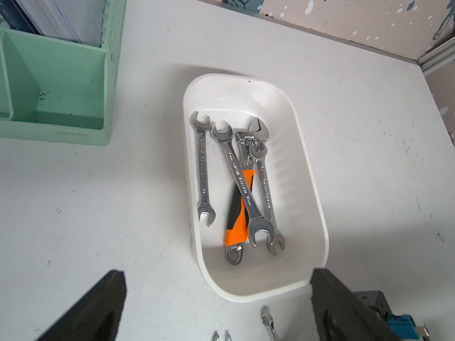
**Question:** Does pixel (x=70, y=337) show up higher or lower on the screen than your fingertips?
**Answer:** lower

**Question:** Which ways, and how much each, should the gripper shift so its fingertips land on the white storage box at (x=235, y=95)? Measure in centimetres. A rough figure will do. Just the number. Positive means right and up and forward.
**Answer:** 2, 1, 27

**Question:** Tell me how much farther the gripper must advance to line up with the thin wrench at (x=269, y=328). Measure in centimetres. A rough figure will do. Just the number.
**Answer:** 9

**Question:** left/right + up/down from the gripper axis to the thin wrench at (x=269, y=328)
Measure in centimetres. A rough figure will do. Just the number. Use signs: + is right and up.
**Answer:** 6, -22

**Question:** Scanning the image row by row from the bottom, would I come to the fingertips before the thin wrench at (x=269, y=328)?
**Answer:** no

